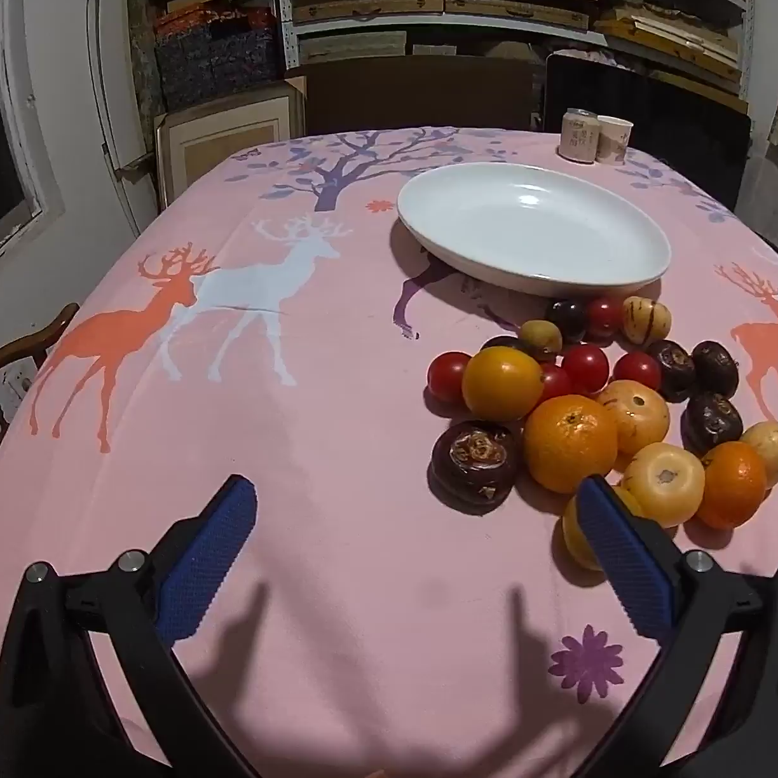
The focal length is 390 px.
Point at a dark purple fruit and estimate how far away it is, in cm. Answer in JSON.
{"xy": [475, 461], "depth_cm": 17.1}
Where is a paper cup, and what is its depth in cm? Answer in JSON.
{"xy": [616, 131], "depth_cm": 50.9}
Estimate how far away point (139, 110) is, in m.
1.021
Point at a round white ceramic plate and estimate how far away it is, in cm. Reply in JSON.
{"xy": [521, 228], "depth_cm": 35.4}
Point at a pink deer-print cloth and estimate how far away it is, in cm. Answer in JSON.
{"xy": [380, 627], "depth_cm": 13.5}
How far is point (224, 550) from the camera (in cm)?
8.7
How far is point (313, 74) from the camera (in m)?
1.082
